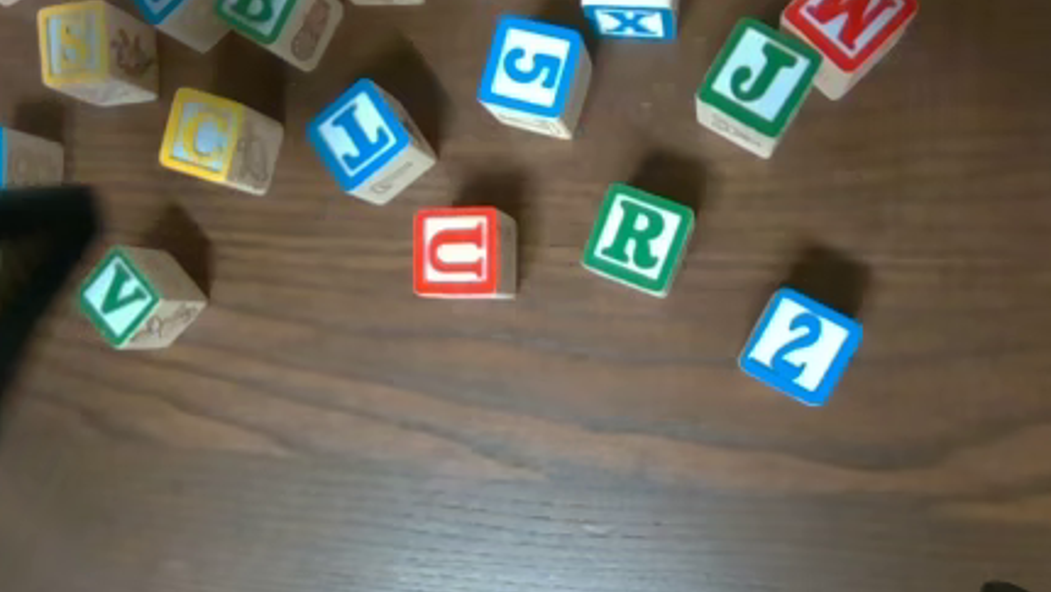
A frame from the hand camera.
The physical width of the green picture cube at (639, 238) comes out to 3 centimeters.
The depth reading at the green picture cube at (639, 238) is 26 centimeters.
